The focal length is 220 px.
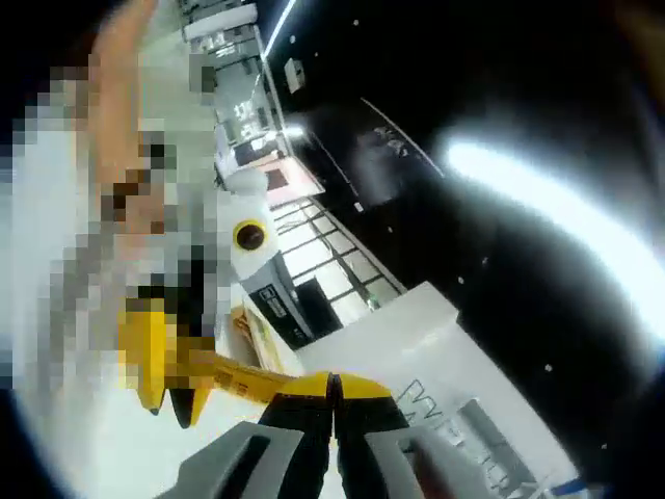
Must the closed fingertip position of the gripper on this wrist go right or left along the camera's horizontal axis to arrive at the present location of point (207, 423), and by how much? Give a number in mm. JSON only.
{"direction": "left", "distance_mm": 177}

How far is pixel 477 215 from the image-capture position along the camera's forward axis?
1.868m

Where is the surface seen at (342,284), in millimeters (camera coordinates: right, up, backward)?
(134, -296, -4223)

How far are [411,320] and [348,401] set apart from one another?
277.2cm

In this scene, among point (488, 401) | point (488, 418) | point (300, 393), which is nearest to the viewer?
point (300, 393)

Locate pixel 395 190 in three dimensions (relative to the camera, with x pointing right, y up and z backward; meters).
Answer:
(0.179, 0.233, -0.608)

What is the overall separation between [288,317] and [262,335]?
2.077 meters

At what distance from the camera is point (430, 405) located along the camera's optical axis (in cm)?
193.9

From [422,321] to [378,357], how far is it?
0.715 metres

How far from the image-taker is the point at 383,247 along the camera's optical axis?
13.109 feet

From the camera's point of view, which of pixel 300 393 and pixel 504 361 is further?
pixel 504 361

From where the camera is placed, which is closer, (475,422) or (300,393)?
(300,393)

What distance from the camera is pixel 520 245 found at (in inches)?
58.81

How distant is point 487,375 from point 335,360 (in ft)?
6.359

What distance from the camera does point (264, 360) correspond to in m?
0.426

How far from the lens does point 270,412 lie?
0.221 feet

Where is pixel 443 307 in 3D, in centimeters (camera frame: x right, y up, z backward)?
(142.2, -50.5, -262.4)

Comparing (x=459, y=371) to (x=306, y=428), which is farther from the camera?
(x=459, y=371)

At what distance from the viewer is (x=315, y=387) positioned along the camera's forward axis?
9.2 cm

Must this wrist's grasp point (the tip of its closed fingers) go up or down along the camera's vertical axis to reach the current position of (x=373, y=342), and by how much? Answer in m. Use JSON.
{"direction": "down", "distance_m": 0.834}

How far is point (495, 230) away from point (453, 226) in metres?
0.579

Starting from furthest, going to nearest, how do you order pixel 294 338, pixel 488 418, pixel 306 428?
pixel 294 338
pixel 488 418
pixel 306 428

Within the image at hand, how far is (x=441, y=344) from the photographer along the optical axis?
7.989 ft

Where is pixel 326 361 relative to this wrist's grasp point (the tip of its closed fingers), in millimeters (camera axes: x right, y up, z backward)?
(-115, -1052, -2345)

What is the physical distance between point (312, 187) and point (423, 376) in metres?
2.433

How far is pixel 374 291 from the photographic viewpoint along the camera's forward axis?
155.12 inches

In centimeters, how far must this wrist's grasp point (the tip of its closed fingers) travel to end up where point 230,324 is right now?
42.3
